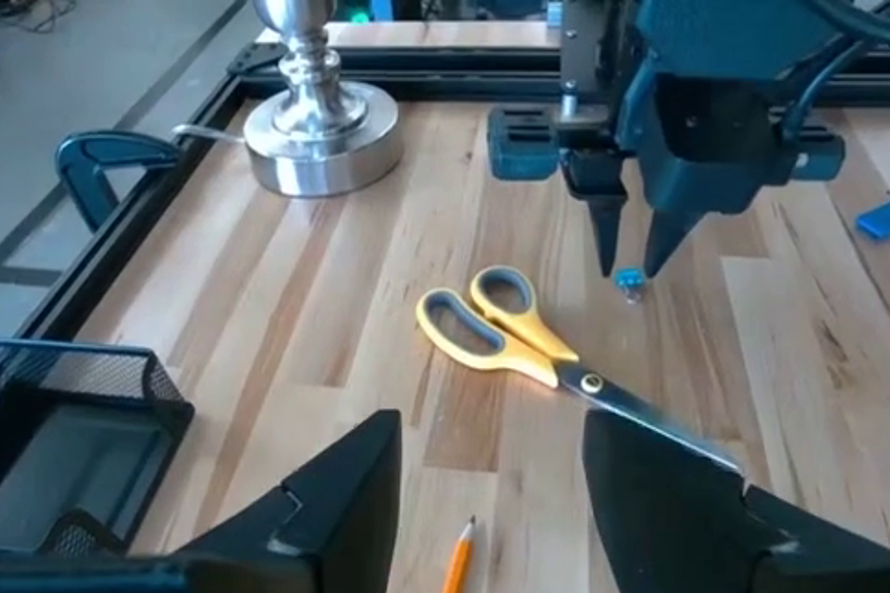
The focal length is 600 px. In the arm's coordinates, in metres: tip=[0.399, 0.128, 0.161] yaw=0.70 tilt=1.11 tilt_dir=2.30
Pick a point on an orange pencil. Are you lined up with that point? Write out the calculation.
Orange pencil: pixel (456, 577)
Going straight down, the gripper lands: below the image
Offset right in the image ≈ -0.021 m
Offset up in the image ≈ 0.044 m
Image right, in the arm's axes = (cos(yaw), sin(yaw)) = (cos(0.70), sin(0.70)) = (0.765, 0.644)
Image up, in the arm's axes = (-sin(yaw), cos(yaw)) = (-0.644, 0.765)
Move = offset right · image right + offset up · image up = -0.021 · (0.765, 0.644) + 0.044 · (-0.644, 0.765) = (-0.044, 0.020) m
Goal = tip + move = (0.399, 0.128) + (-0.044, 0.020) = (0.355, 0.148) m
Length of the move = √((-0.044)² + 0.020²) = 0.048 m
Lined up (within 0.02 m)? 0.048 ≥ 0.02, so no
